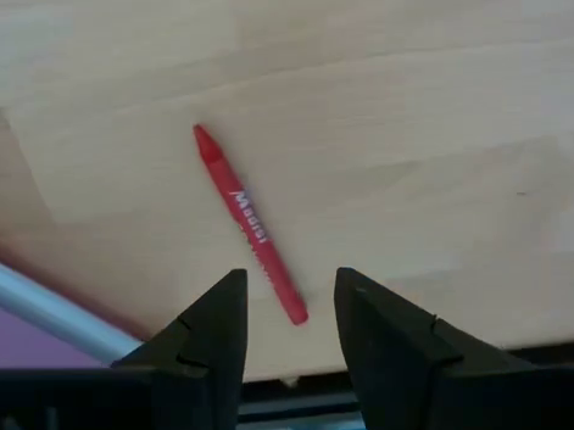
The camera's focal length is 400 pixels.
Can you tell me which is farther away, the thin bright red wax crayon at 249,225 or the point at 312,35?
thin bright red wax crayon at 249,225
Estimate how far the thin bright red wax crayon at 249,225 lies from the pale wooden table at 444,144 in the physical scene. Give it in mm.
76
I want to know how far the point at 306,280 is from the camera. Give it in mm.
167
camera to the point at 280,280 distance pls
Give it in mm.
162
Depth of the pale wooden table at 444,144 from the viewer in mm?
145
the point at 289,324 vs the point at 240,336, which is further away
point at 289,324
